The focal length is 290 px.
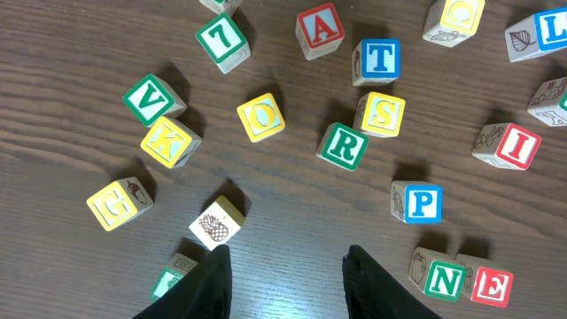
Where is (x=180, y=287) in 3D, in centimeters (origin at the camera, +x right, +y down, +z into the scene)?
(-2.4, 2.9, 6.6)

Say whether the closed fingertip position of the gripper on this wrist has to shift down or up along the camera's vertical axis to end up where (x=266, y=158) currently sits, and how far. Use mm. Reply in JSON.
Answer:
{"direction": "up", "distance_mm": 35}

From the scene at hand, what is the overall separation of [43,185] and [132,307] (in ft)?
0.43

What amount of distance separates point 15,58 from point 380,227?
349mm

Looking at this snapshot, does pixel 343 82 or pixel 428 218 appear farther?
pixel 343 82

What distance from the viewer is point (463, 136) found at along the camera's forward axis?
0.26 m

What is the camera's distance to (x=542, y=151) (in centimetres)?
25.8

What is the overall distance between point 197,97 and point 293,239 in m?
0.15

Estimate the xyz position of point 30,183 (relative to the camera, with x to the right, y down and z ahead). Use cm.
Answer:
(-22.3, 2.1, 24.9)

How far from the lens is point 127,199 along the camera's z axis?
0.726ft

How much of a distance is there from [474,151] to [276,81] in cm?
18.5

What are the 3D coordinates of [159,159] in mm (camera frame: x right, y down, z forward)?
(-97, -1, 221)

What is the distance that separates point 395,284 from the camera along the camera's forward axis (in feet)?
0.22

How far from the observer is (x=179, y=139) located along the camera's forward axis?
0.22 m

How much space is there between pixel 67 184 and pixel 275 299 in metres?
0.21

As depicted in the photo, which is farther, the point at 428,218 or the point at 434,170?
the point at 434,170

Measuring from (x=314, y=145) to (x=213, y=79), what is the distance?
0.344 ft

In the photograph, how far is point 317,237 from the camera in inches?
10.12

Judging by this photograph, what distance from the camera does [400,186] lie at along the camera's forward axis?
0.777ft

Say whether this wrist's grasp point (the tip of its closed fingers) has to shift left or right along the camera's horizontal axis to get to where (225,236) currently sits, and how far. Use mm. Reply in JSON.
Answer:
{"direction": "left", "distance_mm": 46}

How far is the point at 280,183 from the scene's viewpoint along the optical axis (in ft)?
0.83

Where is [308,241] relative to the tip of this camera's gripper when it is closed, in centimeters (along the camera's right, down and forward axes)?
(2.2, 3.9, 16.2)

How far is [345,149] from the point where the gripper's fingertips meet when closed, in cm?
14.3

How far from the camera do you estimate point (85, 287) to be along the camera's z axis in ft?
0.83

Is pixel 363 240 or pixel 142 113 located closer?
pixel 142 113
